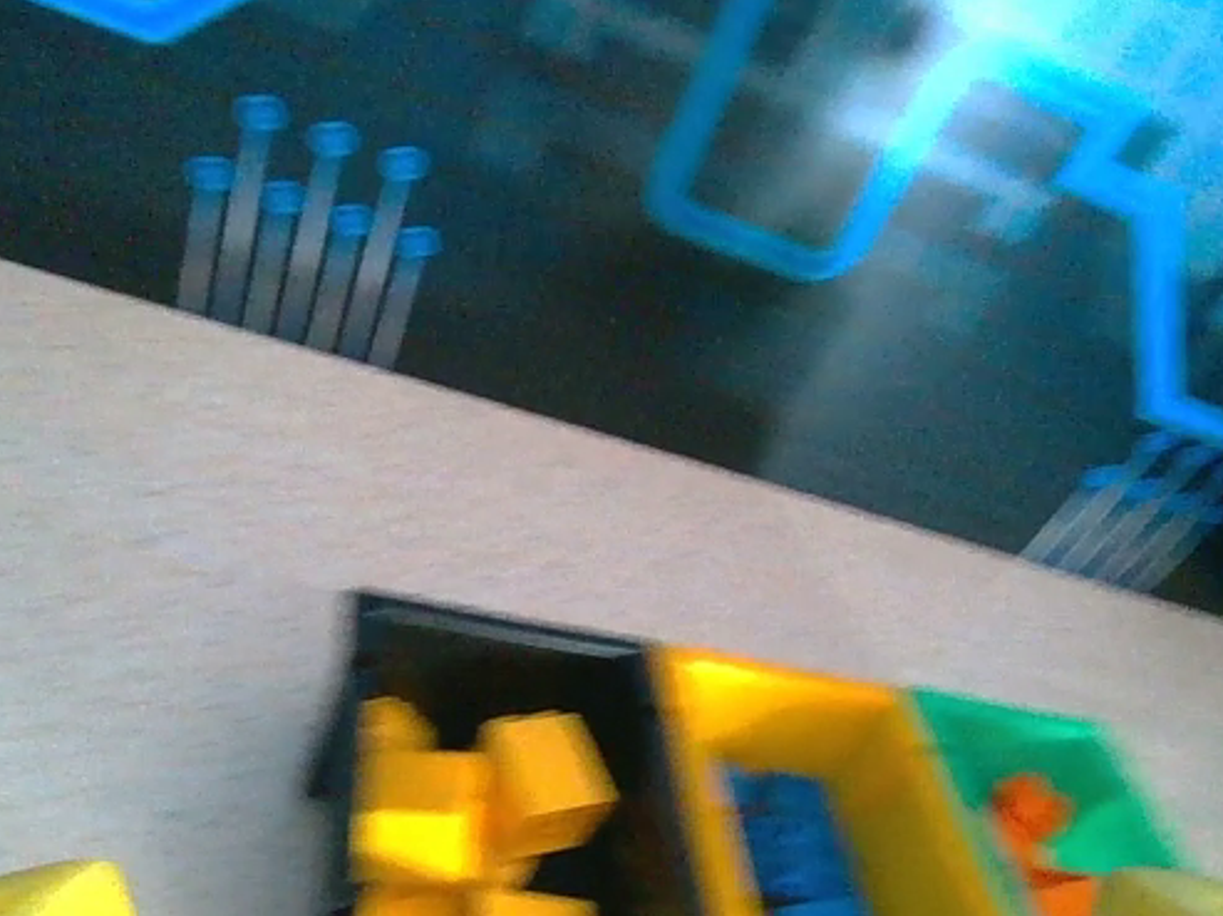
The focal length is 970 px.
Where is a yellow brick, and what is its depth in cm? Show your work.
Location: (554, 793)
Opposite edges: (543, 715), (558, 848)
Size in the image = √((558 − 543)² + (848 − 715)²) = 134 px
Physical size ≈ 4.8 cm
Depth = focal length × physical size / size in the image = 970 × 4.8 / 134 = 34.7 cm
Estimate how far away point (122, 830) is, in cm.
32.7
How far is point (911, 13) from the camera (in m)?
0.48
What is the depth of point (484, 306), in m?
0.57
